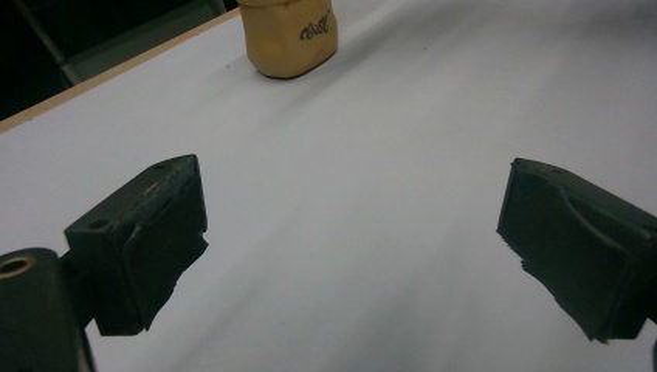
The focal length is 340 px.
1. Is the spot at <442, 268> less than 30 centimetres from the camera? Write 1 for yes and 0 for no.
1
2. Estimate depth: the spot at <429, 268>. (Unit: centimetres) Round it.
15 centimetres
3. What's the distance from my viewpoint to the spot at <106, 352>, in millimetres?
143 millimetres
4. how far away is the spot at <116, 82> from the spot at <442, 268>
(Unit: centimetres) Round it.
38 centimetres
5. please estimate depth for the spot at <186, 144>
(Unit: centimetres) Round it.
25 centimetres
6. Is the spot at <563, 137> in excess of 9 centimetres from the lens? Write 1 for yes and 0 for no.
1
